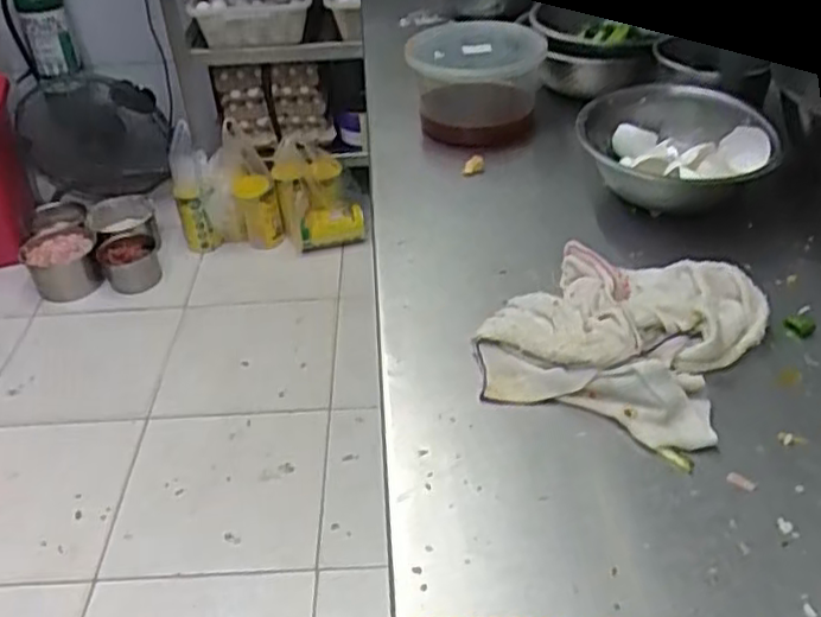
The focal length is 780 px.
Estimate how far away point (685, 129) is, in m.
0.682
